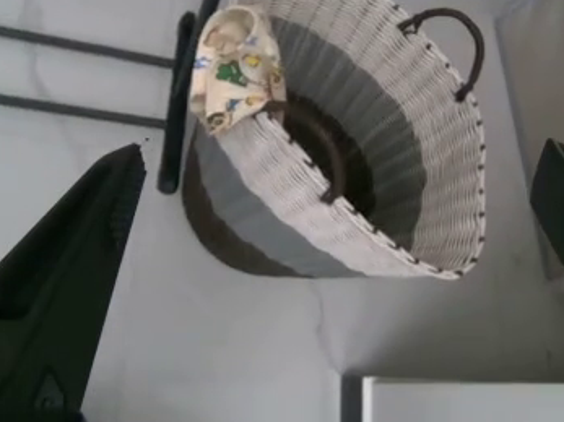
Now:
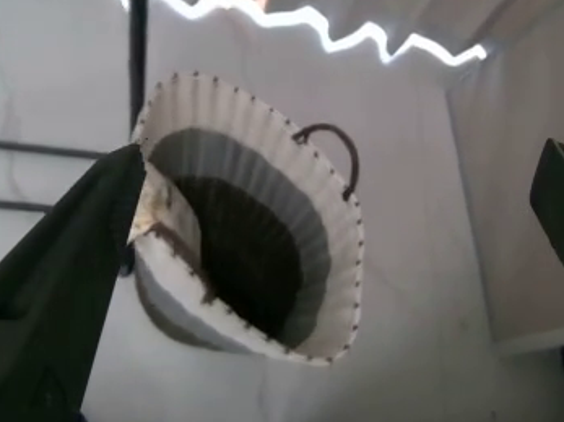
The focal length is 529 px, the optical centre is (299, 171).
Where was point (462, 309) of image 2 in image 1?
[515, 245]
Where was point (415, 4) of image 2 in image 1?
out of view
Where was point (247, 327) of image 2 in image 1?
[373, 231]
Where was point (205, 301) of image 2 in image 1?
[323, 199]
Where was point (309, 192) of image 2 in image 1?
[401, 96]
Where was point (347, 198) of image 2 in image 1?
[461, 98]
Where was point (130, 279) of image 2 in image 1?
[176, 196]
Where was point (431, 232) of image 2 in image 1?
[484, 165]
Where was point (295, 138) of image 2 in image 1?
[401, 28]
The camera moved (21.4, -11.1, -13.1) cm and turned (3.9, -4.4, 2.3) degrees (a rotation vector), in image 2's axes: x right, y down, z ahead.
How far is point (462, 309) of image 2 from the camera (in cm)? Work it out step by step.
Match in image 1: (515, 245)
Lens distortion: small
With the camera's turn undone = (515, 245) rotated by (-3.9, 4.4, -2.3) degrees = (571, 275)
Parallax in x = 571 - 462 = 109 px
Pixels from centre = 571 - 299 = 272 px
Depth = (focal length * move right - pixels from centre * move ahead) / parallax = (529 * 21.4 - 272 * (-13.1)) / 109 = (11320.6 - (-3563.2)) / 109 = 14883.8 / 109 = 136.5 cm
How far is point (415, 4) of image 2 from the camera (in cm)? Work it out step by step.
Match in image 1: out of view, so can't triangulate
Estimated depth ~ 150.0 cm
